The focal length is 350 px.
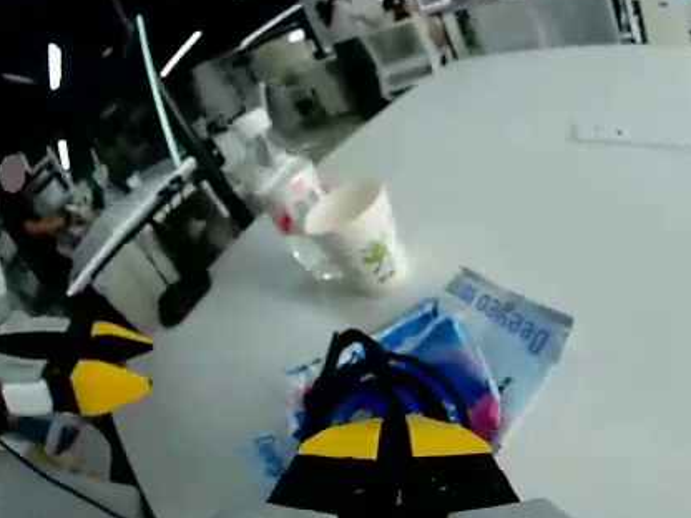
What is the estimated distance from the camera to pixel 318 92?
3.840 m

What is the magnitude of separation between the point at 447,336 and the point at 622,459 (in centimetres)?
12.7

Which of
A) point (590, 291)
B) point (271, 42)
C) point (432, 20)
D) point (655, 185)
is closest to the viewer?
point (590, 291)

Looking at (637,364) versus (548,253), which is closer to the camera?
(637,364)

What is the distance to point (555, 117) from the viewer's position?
40.8 cm

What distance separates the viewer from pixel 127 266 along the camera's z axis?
1421 mm

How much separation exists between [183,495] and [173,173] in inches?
15.57

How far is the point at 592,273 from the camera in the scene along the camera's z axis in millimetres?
212

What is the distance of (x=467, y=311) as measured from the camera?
0.227 m

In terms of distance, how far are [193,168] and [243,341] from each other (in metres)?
0.275

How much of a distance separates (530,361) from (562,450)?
0.193ft

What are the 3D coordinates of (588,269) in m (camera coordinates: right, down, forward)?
(0.179, 0.008, 0.216)

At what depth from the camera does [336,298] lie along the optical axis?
33.0cm

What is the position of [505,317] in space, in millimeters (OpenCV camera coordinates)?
(100, 37, 202)

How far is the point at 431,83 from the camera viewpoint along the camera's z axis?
31.85 inches

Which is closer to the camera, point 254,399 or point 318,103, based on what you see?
point 254,399

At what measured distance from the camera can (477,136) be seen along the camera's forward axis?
455 mm

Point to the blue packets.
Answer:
(421,364)
